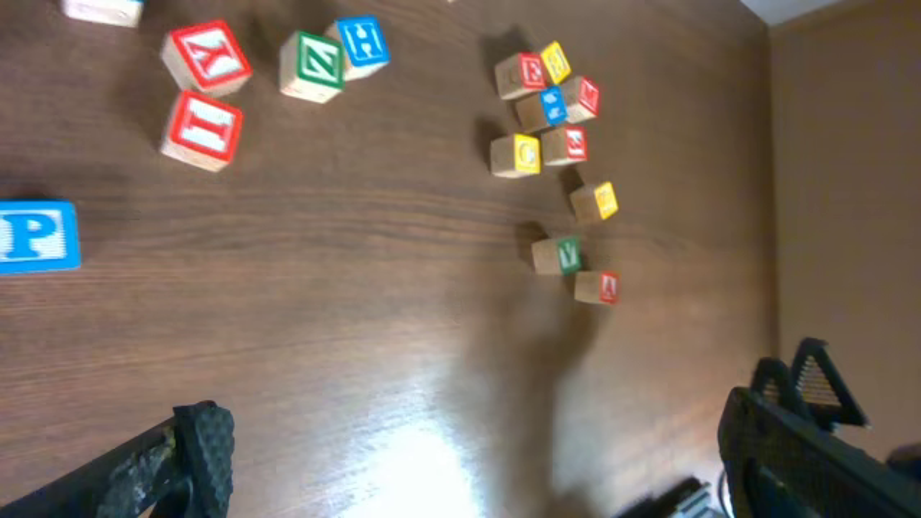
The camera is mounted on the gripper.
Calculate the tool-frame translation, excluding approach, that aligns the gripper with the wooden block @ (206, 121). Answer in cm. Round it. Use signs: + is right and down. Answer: -13, -3
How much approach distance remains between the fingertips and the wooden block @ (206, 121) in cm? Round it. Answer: 18
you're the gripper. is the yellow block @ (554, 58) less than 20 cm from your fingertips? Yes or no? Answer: no
